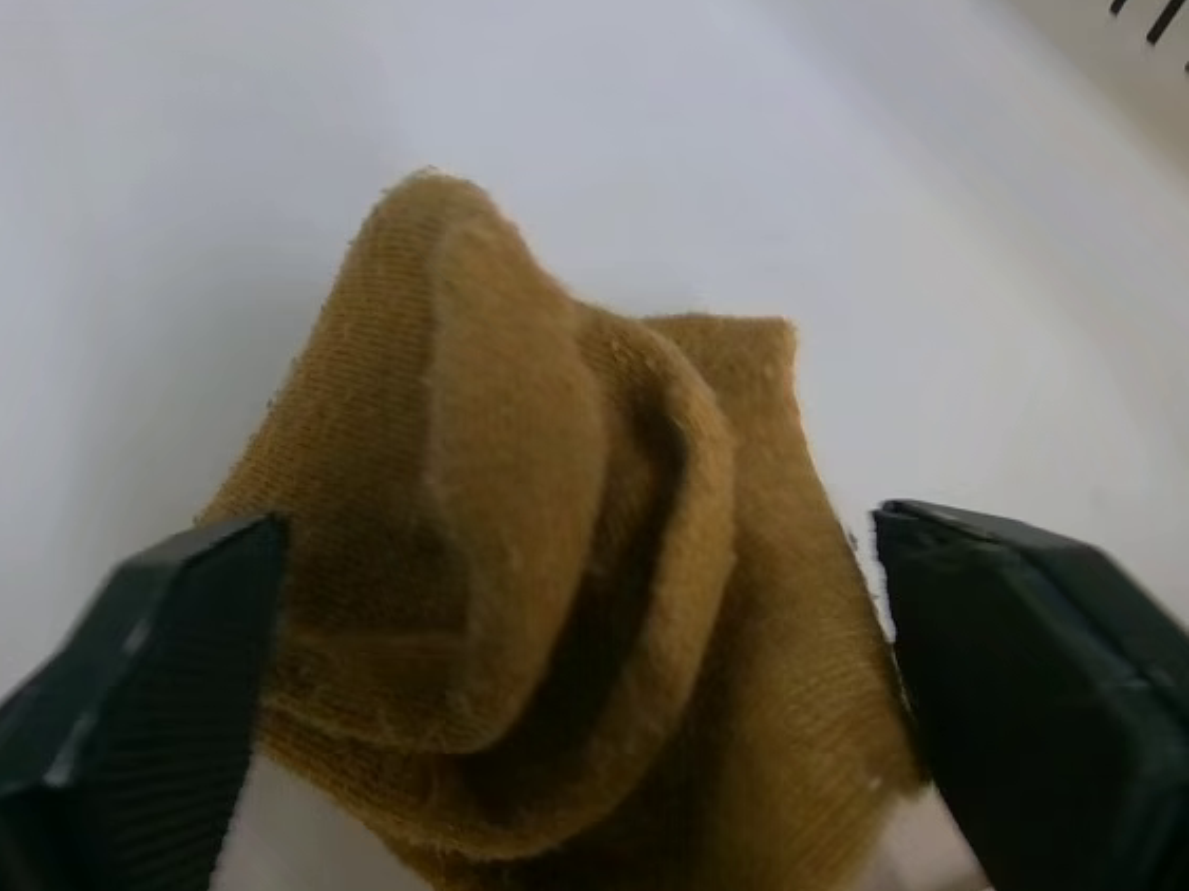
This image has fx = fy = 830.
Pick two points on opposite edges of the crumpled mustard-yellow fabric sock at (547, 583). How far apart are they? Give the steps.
Physical size ≈ 8.6 cm
Opposite edges: (263, 426), (917, 788)
Size in the image = sqrt((917 - 263)^2 + (788 - 426)^2) = 748 px
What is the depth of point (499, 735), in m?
0.083
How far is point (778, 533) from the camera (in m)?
0.093
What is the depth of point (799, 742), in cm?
8.0
